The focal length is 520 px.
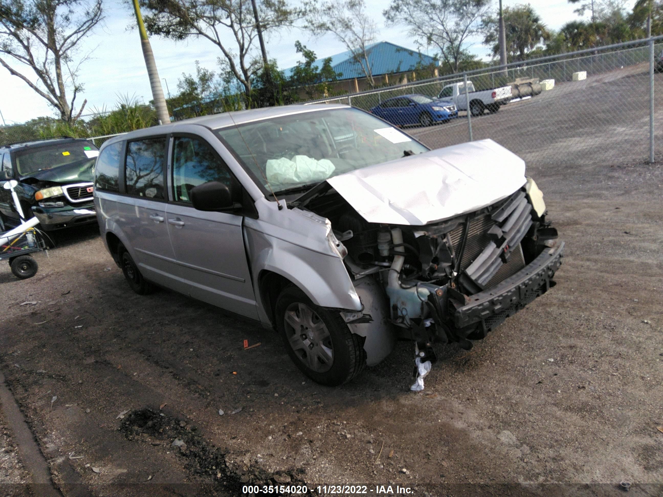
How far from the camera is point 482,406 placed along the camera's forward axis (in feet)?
10.6

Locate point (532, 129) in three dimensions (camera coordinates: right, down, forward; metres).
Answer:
(5.46, -3.25, 14.20)

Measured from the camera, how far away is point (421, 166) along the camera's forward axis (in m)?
3.59

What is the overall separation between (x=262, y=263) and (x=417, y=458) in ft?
5.33

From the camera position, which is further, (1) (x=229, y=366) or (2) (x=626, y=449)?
(1) (x=229, y=366)

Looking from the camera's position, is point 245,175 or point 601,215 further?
point 601,215

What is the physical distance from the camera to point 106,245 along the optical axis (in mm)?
6531

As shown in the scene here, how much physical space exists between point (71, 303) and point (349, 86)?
41.6 m

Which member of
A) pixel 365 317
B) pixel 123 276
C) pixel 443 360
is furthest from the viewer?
pixel 123 276

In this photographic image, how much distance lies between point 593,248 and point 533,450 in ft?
11.0

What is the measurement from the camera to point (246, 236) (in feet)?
12.5

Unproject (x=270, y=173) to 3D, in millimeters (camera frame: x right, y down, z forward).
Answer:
(-459, -561, 3924)

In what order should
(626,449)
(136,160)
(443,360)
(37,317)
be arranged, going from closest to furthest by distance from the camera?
(626,449)
(443,360)
(136,160)
(37,317)

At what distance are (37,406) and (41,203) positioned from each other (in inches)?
267

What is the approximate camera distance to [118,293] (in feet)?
21.9

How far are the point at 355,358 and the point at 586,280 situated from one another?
2.57 meters

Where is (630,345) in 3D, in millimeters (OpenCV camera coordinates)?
(2070, 671, 3613)

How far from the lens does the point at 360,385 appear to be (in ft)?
12.1

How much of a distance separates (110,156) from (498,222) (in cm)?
440

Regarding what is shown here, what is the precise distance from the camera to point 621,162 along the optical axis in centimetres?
907

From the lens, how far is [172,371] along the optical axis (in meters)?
4.35

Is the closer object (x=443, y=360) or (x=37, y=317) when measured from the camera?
(x=443, y=360)

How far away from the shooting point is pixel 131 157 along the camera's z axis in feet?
17.5
